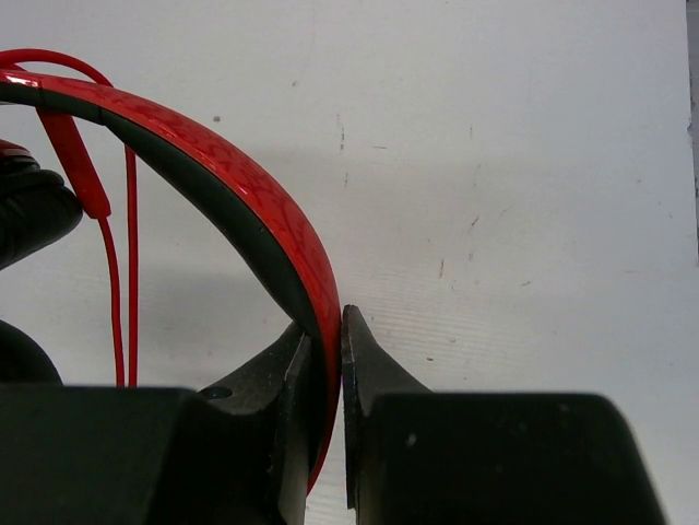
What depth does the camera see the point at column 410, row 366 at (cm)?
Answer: 31.5 centimetres
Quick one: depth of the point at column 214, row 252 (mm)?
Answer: 345 millimetres
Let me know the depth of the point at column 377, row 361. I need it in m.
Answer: 0.102 metres
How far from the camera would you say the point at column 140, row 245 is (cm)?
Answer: 35.1 centimetres
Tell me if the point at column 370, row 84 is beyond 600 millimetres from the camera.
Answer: No
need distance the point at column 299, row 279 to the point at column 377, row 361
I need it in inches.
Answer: 1.1 inches
